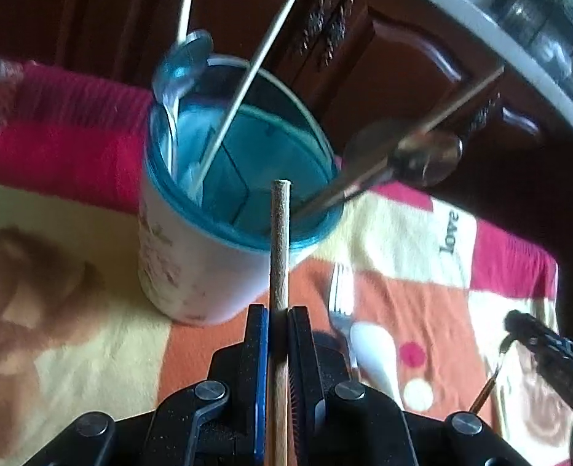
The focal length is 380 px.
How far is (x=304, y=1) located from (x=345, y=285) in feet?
1.72

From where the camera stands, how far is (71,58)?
62.5 cm

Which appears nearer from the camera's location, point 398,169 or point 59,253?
point 398,169

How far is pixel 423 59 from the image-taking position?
2.231 feet

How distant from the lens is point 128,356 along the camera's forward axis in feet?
0.73

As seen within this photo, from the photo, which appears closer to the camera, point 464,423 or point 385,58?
point 464,423

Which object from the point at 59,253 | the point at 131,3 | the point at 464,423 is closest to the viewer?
the point at 464,423

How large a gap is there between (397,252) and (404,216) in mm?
42

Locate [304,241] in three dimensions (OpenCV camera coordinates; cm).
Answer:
(0.9, 0.4, 18.9)

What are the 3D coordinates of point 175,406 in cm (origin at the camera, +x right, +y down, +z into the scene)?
(-2.4, 3.8, 7.3)

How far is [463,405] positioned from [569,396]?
0.18 m

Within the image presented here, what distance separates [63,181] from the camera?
27.5cm

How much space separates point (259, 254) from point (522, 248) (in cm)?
49.5

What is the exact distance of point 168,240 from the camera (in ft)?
0.62

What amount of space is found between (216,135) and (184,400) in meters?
0.18

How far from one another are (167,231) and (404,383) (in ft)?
0.81

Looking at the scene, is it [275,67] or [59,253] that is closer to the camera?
[59,253]

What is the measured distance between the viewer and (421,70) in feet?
2.29

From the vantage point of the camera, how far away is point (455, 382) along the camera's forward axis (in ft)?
1.10

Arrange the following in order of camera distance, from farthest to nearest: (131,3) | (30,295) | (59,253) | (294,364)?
(131,3) > (59,253) > (30,295) > (294,364)

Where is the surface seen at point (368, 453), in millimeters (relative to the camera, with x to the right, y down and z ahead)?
(16, 42, 62)

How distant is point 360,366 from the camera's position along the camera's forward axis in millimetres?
294

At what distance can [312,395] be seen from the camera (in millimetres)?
82
